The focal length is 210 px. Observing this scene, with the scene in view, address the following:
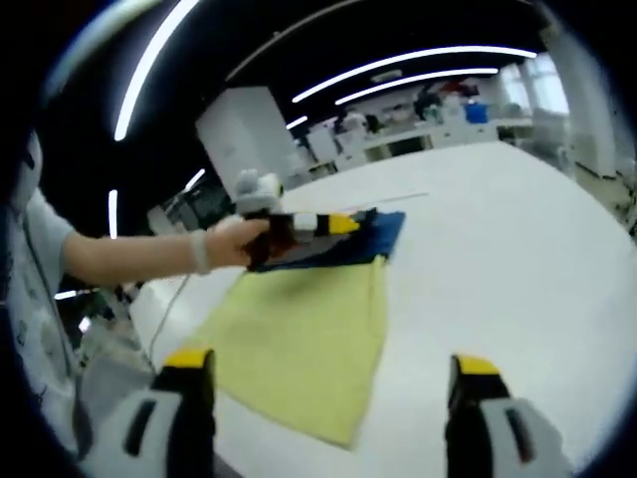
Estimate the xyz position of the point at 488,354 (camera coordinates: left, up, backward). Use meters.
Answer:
(-0.140, -0.086, -0.127)

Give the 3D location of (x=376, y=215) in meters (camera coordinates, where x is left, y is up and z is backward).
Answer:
(-0.104, 0.084, -0.429)

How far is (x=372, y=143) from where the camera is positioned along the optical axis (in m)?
2.190

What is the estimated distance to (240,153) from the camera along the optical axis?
2671 millimetres

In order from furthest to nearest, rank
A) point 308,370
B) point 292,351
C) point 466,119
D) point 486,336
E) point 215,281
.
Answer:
point 466,119 > point 215,281 > point 292,351 > point 308,370 > point 486,336

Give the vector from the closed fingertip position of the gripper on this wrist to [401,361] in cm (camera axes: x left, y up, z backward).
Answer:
(-5.7, -4.3, -3.9)

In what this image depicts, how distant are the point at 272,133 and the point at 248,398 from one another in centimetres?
354.0

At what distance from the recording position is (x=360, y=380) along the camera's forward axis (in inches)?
6.60

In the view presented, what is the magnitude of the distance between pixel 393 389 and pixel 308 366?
96 mm

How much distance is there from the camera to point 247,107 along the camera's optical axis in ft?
8.109

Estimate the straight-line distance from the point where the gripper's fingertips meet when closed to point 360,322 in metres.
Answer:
0.104

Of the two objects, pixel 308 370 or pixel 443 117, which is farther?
pixel 443 117

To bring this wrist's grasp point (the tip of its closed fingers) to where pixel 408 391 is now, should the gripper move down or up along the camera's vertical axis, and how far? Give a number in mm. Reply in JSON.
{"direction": "down", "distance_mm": 60}

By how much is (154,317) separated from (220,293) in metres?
0.416

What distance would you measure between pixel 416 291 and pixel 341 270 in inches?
4.98

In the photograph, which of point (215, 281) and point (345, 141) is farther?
point (345, 141)

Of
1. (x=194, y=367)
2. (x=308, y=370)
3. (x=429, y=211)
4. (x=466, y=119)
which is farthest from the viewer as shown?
(x=466, y=119)

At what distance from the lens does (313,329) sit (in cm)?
24.7

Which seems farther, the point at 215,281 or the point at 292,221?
the point at 215,281

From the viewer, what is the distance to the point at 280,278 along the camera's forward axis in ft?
1.244

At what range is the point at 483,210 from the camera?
276 mm

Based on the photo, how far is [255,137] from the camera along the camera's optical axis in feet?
8.489

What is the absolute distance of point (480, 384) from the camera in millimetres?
57

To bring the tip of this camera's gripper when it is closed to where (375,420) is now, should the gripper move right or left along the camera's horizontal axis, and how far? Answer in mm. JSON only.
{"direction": "right", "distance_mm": 29}

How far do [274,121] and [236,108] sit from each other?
2.574 ft

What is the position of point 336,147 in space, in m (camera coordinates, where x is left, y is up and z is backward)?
(-0.116, 1.348, -2.373)

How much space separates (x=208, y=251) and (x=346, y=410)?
26.7 cm
